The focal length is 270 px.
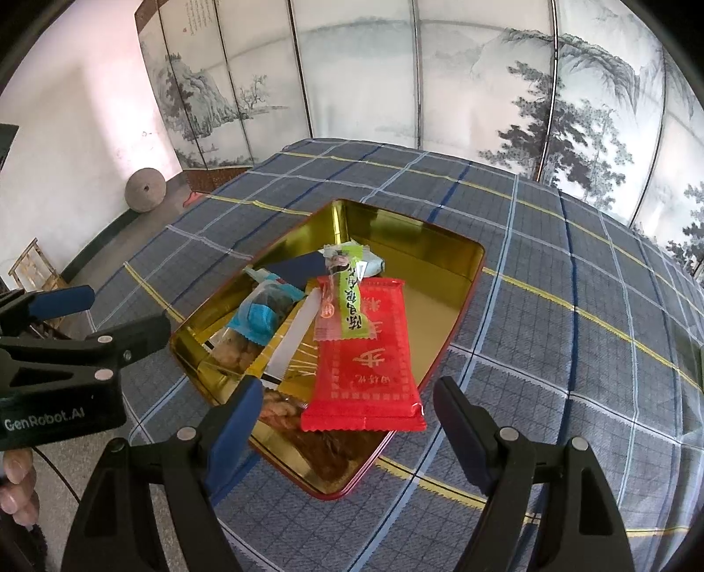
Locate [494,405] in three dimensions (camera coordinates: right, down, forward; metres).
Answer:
(0.114, 0.077, 0.176)

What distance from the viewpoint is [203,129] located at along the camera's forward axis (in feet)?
4.304

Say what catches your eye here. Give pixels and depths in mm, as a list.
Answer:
- painted folding screen [440,88]: 700 mm
- gold tin [423,233]: 256 mm
- green-striped candy stick [346,295]: 149 mm
- light blue wrapper [258,321]: 174 mm
- red packet [365,370]: 137 mm

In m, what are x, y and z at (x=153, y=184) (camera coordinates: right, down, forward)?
(-1.938, -1.206, 2.008)

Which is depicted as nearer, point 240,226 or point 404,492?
point 404,492

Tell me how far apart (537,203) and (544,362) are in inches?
12.85

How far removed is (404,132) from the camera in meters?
0.916

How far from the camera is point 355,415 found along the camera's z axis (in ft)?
0.411

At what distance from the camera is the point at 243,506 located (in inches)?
5.53

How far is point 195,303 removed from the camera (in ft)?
0.899

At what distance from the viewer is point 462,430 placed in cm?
7.8

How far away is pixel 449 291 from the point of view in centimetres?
25.3

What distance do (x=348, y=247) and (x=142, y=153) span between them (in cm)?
305.8

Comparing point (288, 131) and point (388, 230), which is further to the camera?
point (288, 131)

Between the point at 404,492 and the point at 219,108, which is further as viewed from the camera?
the point at 219,108

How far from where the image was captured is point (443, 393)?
0.096m

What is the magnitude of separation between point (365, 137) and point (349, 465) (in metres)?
1.176

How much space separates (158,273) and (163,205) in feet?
8.334
